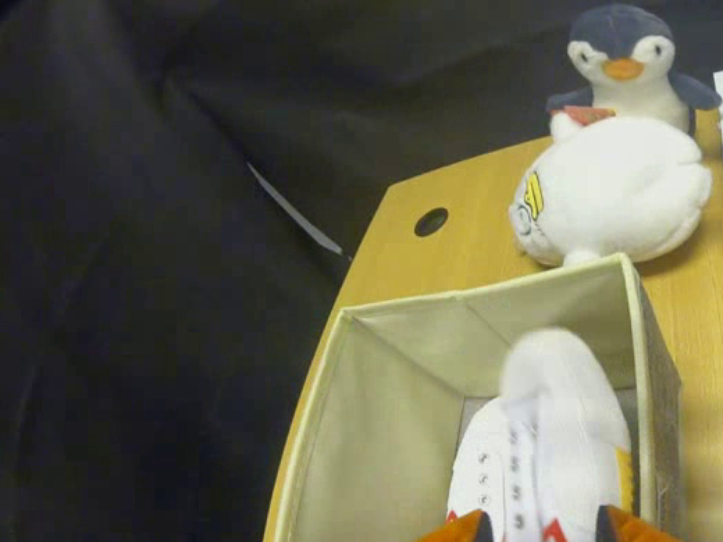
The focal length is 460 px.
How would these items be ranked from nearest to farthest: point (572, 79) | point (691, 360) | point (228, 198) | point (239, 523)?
point (691, 360)
point (572, 79)
point (239, 523)
point (228, 198)

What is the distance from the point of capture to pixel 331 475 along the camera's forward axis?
25.9 cm

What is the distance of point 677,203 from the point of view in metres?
0.29

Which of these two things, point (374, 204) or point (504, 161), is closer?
point (504, 161)

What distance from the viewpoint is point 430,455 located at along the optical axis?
323 millimetres

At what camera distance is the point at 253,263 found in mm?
914

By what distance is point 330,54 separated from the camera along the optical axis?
689mm

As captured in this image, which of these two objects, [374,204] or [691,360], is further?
[374,204]

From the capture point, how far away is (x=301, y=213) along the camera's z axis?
1.06 metres

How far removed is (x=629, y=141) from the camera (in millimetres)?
317

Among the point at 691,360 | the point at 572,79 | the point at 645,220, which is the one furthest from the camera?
the point at 572,79

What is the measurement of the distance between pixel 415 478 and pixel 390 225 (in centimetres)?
49.6

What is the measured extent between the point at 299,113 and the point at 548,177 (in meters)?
0.59

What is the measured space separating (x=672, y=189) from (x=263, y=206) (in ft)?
2.63

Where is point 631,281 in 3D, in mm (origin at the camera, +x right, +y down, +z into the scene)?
(112, 3, 167)

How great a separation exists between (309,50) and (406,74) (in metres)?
0.18

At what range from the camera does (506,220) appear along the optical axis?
538mm

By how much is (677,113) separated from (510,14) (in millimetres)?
310

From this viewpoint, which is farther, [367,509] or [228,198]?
[228,198]

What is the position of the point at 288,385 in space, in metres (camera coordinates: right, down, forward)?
(-0.158, 0.252, 0.897)

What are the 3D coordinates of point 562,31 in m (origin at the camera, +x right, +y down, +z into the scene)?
(0.226, -0.393, 0.509)

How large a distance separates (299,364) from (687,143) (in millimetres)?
816

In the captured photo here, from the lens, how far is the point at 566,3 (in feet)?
1.55
